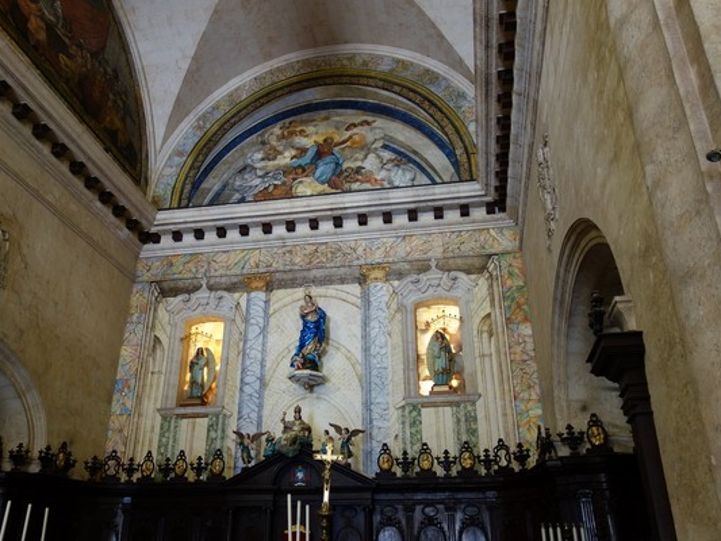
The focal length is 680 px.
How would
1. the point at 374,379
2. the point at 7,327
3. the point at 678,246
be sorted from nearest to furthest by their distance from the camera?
the point at 678,246 < the point at 7,327 < the point at 374,379

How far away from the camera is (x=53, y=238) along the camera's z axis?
1001 centimetres

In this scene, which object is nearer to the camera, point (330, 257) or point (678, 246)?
point (678, 246)

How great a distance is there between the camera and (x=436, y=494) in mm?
9380

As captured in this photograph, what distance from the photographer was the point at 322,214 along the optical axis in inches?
470

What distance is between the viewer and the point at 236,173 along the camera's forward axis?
46.1 feet

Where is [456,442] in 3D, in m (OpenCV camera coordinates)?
(1.43, 2.57, 10.23)

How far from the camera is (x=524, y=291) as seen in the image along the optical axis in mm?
10880

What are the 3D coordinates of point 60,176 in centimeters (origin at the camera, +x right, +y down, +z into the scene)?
(-455, -143, 1026)

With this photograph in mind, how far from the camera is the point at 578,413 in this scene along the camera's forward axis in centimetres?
815

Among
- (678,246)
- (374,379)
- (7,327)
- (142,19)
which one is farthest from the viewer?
(142,19)

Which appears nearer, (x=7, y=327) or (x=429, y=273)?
(x=7, y=327)

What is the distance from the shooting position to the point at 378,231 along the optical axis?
11925mm

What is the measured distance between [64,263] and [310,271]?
157 inches

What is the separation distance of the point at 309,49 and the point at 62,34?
516cm

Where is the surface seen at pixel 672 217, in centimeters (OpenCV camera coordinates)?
(165, -28, 365)

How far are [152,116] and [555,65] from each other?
901 cm

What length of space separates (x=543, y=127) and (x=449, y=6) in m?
5.97

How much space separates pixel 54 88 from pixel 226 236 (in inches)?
146

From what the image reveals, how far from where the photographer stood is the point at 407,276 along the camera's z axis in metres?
11.6

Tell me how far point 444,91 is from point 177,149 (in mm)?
5368

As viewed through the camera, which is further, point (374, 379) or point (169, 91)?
point (169, 91)

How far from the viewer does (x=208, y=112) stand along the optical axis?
14.0 metres
